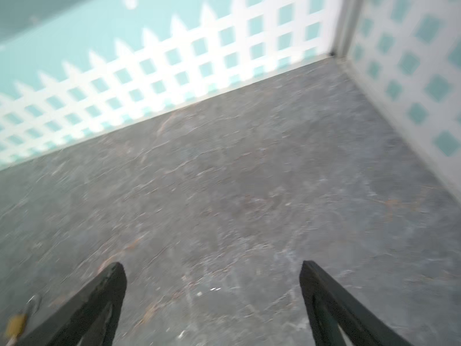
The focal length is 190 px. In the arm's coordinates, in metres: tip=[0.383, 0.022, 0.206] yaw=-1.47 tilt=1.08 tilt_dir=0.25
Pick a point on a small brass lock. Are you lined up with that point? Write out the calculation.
Small brass lock: at (16, 325)
Going straight down, the gripper lands at: (250, 293)
Error right in the picture ≈ -0.368 m
Error up in the picture ≈ -0.034 m
Picture right, in the arm's axes = (cos(yaw), sin(yaw)) = (cos(-1.47), sin(-1.47)) = (0.101, -0.995)
Picture up, in the arm's axes = (-sin(yaw), cos(yaw)) = (0.995, 0.101)
Move = error right * picture right + error up * picture up = -0.368 * (0.101, -0.995) + (-0.034) * (0.995, 0.101) = (-0.071, 0.363) m
New position = tip + move = (0.383, 0.022) + (-0.071, 0.363) = (0.312, 0.385) m
Distance to move = sqrt((-0.071)^2 + 0.363^2) = 0.370 m
Lined up (within 0.02 m)? 0.370 >= 0.02, so no
